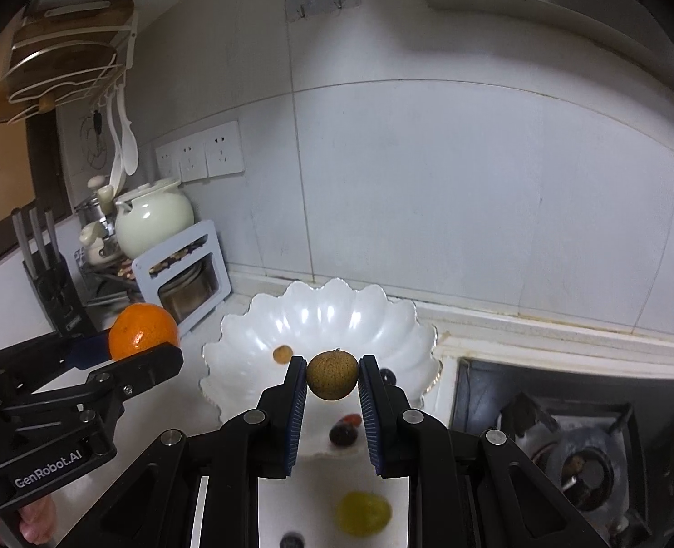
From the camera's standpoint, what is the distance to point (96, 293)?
1.641 feet

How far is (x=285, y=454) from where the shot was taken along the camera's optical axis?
0.212ft

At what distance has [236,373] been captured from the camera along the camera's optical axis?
325 mm

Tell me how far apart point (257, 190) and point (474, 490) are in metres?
0.465

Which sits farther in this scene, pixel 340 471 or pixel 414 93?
pixel 414 93

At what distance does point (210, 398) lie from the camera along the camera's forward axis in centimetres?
24.7

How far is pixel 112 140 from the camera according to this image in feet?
1.350

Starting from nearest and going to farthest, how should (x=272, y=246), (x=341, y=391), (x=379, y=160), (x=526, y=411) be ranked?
(x=341, y=391) → (x=526, y=411) → (x=379, y=160) → (x=272, y=246)

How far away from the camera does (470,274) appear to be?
14.30 inches

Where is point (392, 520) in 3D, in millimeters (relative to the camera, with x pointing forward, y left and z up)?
(178, -53, -225)

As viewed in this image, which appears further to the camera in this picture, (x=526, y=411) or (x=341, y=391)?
(x=526, y=411)

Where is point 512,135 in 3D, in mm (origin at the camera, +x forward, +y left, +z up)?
(255, -208, 167)

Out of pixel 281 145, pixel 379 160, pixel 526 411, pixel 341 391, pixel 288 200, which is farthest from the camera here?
pixel 288 200

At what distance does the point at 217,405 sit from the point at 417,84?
425mm

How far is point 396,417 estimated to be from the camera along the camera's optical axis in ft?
0.249

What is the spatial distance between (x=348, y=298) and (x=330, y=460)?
237mm

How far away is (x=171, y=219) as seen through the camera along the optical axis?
1.341ft

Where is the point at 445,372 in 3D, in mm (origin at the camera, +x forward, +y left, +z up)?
(339, -147, -131)

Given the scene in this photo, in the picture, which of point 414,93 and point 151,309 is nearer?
point 151,309

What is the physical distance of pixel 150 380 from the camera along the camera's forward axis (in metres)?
0.101

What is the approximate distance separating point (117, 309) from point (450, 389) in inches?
28.47

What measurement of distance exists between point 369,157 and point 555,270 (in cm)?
30.2

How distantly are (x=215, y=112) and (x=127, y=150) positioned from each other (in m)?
0.183
